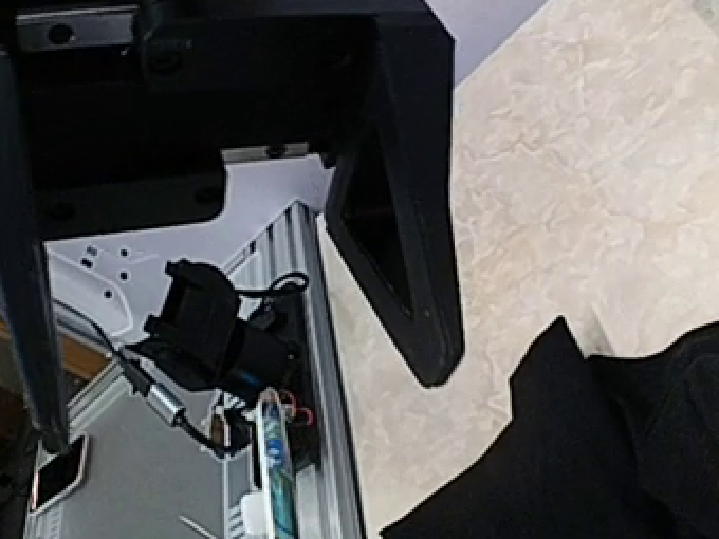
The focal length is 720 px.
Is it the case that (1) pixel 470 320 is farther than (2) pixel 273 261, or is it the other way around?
(2) pixel 273 261

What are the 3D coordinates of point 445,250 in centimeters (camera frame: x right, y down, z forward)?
(1.8, -0.4, 14.8)

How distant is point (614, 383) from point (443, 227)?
271 mm

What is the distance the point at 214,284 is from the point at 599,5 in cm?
39.2

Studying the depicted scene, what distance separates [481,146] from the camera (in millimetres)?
584

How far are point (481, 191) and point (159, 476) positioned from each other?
42.6 centimetres

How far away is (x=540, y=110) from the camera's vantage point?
0.550 m

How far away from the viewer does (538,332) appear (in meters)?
0.453

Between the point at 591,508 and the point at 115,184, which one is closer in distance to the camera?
the point at 115,184

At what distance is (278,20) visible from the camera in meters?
0.148

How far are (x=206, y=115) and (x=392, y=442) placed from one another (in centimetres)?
37.0

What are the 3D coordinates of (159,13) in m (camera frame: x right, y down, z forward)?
(-0.042, -0.054, 0.142)

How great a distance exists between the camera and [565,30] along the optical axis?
0.567 m

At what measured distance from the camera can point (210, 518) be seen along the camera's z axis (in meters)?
0.602

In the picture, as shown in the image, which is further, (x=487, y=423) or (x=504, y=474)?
(x=487, y=423)

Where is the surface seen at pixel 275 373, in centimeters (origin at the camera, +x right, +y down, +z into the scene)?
(-6.9, 8.7, 59.9)

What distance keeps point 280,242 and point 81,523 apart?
40.9cm

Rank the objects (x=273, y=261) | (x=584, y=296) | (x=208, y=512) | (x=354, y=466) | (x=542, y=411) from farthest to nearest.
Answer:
(x=273, y=261) > (x=208, y=512) > (x=354, y=466) > (x=584, y=296) > (x=542, y=411)

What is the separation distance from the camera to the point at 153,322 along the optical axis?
513 millimetres

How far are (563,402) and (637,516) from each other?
8.4 centimetres

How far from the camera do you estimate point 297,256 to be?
0.710 metres

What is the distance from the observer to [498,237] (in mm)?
520

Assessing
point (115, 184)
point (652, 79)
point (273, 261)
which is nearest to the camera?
point (115, 184)
